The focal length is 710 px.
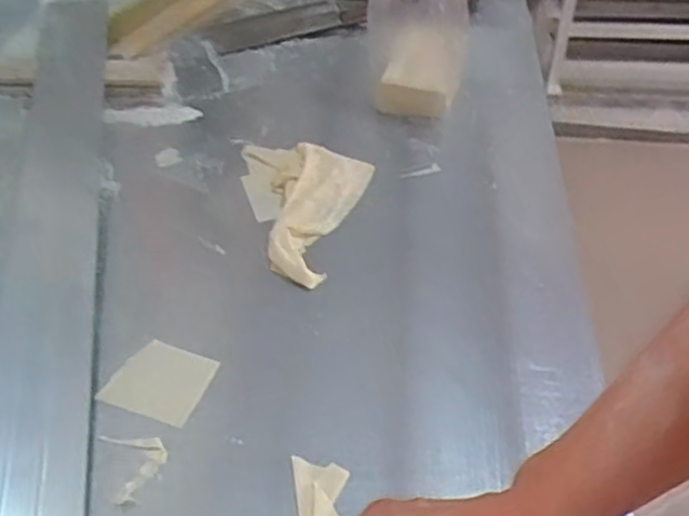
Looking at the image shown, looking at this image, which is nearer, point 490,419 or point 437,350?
point 490,419

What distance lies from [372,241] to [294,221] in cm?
9.3

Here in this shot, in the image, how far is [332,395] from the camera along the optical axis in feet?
2.209

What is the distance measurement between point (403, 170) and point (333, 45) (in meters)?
0.329

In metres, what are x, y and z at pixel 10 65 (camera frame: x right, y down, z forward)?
(-0.446, -0.257, 0.954)

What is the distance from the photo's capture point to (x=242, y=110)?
97.4cm

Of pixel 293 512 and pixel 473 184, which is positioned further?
pixel 473 184

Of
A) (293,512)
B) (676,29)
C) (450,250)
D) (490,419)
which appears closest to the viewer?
(293,512)

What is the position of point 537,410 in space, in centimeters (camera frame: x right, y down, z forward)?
(17.9, 14.2, 66.2)

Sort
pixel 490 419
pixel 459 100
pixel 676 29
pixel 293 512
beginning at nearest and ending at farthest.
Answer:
pixel 293 512, pixel 490 419, pixel 459 100, pixel 676 29

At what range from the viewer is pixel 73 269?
0.749 m

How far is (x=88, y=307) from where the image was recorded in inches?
28.14

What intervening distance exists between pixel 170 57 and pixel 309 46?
22.4 centimetres

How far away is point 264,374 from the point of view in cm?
68.3

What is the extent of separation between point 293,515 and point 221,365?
0.558ft

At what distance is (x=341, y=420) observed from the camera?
25.67 inches

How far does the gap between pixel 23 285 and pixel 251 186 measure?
0.910 feet

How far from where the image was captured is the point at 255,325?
722 mm

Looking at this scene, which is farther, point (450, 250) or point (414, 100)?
point (414, 100)

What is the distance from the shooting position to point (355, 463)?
24.08 inches

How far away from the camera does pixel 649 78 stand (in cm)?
260.6

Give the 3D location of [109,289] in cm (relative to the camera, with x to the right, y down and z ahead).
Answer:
(-24.0, 3.3, 73.1)

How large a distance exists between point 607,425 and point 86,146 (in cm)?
73.6
